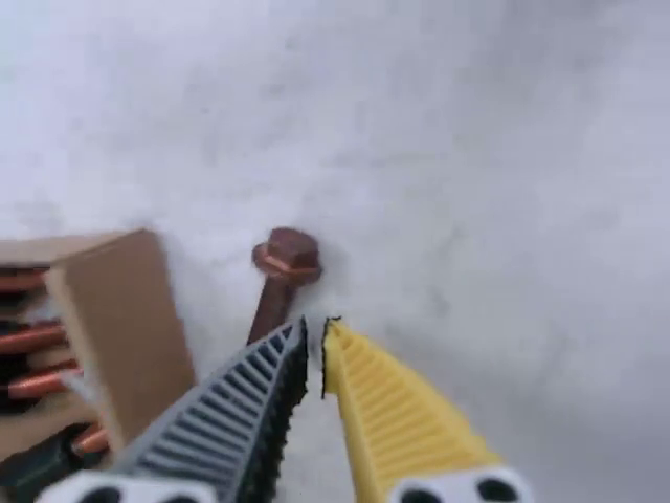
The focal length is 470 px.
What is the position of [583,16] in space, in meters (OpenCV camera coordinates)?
(0.067, -0.064, 0.128)

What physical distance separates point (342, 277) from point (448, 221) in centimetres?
4.3

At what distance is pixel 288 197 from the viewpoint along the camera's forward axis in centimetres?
16.8

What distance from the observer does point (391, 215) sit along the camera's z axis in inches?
6.29

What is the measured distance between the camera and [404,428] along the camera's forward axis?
0.301 ft

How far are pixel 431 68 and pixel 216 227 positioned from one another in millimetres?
95

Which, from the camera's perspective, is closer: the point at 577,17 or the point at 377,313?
the point at 577,17

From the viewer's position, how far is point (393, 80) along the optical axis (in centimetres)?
14.6

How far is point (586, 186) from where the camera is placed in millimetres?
140

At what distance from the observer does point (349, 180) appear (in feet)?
0.526

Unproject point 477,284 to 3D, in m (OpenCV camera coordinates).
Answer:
(0.048, 0.010, 0.158)

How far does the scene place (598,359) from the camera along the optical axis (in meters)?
0.154

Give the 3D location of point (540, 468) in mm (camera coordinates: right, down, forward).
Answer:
(74, 78, 171)

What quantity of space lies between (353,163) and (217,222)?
5.8 centimetres

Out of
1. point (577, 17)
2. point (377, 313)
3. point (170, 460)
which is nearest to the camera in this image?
point (170, 460)

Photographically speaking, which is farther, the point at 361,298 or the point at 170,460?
the point at 361,298

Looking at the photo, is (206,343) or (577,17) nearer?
(577,17)

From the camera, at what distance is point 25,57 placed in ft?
0.589

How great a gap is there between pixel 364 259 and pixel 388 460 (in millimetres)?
90

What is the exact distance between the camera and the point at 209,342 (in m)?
0.196

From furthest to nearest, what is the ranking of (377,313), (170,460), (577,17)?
(377,313)
(577,17)
(170,460)

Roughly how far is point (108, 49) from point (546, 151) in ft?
0.503

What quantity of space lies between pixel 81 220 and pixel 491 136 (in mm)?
162
